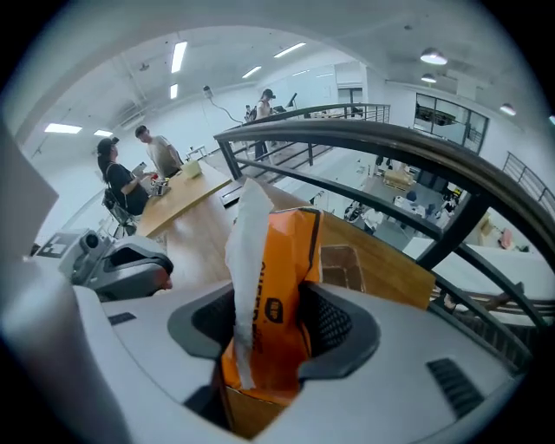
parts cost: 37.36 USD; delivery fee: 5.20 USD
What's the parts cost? 37.36 USD
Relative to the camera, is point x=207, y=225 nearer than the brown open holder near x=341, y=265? no
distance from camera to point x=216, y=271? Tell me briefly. The camera sees point x=216, y=271 at a depth of 15.3 inches.
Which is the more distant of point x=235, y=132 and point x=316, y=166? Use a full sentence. Depth comparison of point x=235, y=132 and point x=316, y=166: the farther is point x=316, y=166.
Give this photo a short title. Gripper Holding an Orange Packet
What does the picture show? A fisheye view of a gripper holding an orange and white packet above a wooden table, with people and a black railing in a bright white room behind it.
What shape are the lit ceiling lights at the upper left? long, thin rectangles
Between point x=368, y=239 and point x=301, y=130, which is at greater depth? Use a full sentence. In terms of distance to the camera, between point x=368, y=239 and point x=301, y=130 the larger belongs to point x=301, y=130.
